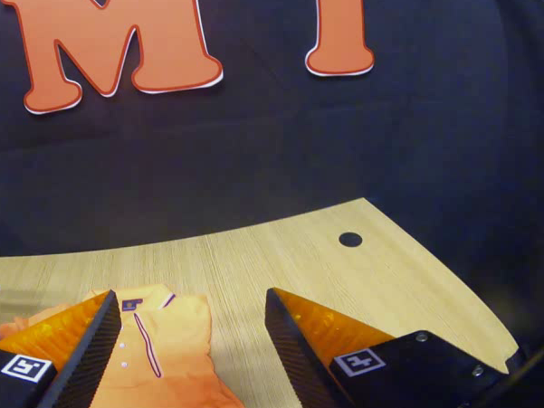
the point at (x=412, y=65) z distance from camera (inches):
20
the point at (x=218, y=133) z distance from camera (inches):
19
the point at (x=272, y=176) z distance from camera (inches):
23
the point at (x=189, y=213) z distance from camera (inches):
23
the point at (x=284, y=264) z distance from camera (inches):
21
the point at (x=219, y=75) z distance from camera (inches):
16
